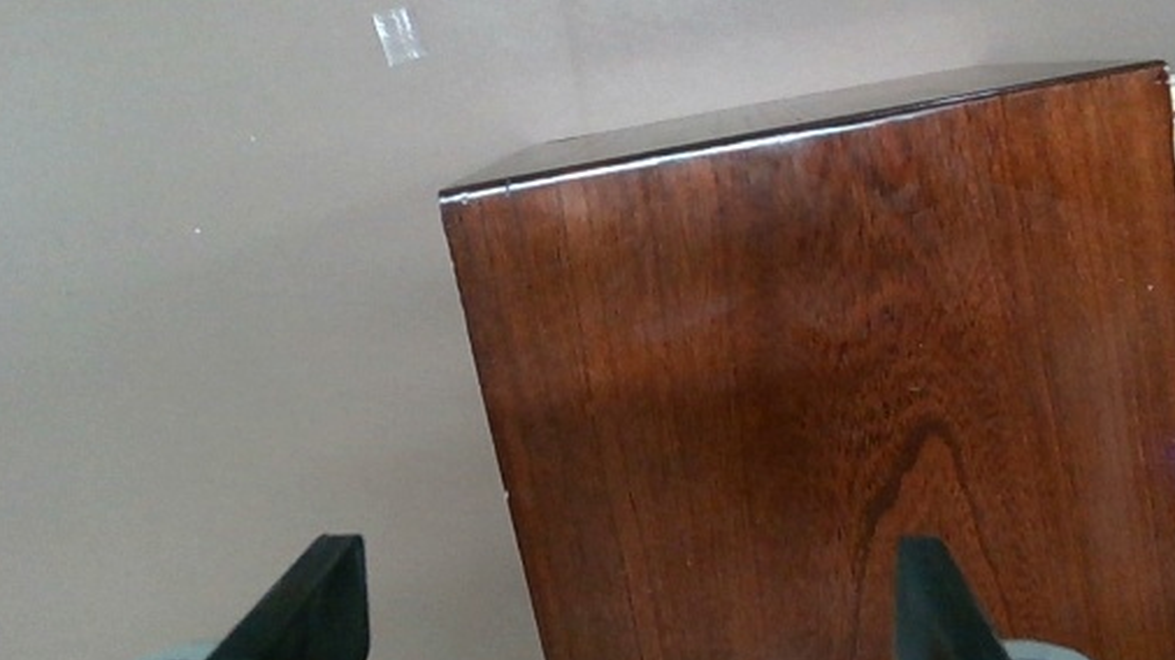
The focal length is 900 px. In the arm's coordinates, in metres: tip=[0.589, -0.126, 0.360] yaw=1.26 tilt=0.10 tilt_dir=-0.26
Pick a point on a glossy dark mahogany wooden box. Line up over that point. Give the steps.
Glossy dark mahogany wooden box: at (790, 335)
Spot straight below the gripper: (655, 322)
Gap right in the picture ≈ 0.047 m
Gap up in the picture ≈ -0.007 m
Picture right, in the arm's axes = (cos(yaw), sin(yaw)) = (cos(1.26), sin(1.26)) = (0.306, 0.952)
Picture up, in the arm's axes = (-sin(yaw), cos(yaw)) = (-0.952, 0.306)
Move = gap right × picture right + gap up × picture up = 0.047 × (0.306, 0.952) + (-0.007) × (-0.952, 0.306) = (0.021, 0.043) m
Goal = tip + move = (0.589, -0.126) + (0.021, 0.043) = (0.610, -0.083) m
Distance to move = √(0.021² + 0.043²) = 0.048 m
Lined up already (within 0.02 m)? 0.048 ≥ 0.02, so no
